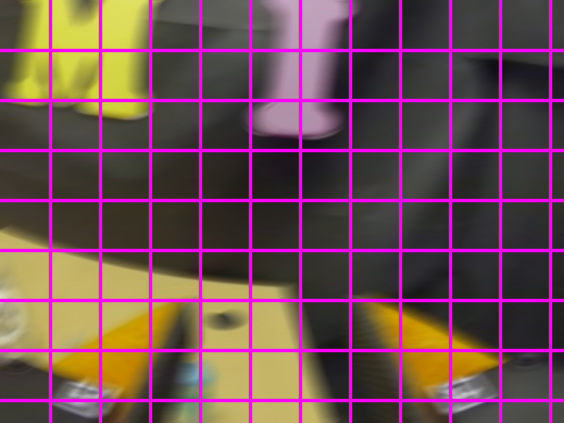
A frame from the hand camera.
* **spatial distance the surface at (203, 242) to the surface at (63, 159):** 35.9cm
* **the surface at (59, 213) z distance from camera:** 76.5cm
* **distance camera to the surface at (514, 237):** 72.9cm
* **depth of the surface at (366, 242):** 84.3cm
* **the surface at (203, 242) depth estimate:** 81.3cm
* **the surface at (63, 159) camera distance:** 71.3cm
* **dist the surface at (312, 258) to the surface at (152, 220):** 35.4cm
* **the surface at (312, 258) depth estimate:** 84.7cm
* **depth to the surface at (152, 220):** 78.7cm
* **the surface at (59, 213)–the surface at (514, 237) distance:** 98.9cm
